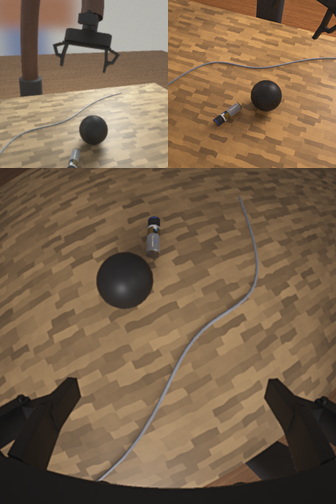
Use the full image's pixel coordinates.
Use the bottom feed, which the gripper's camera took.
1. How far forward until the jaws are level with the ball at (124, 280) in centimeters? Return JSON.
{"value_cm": 11.1}
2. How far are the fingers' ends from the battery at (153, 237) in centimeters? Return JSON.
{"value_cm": 22.3}
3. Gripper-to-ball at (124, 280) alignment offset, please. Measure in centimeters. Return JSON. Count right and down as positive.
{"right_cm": -4.8, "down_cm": -5.2}
